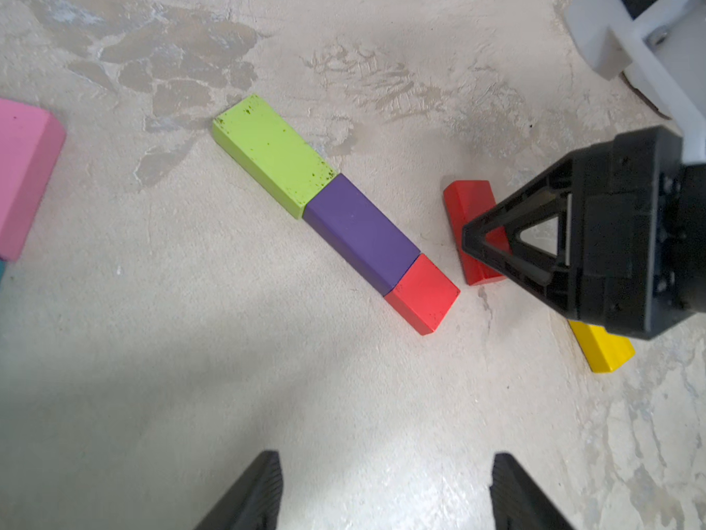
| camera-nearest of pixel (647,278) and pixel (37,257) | Pixel (647,278) |
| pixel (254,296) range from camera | 17.6 cm |
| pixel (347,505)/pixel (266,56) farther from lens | Pixel (266,56) |
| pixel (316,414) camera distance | 16.5 cm |
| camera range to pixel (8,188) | 15.6 cm |
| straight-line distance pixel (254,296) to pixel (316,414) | 6.1 cm |
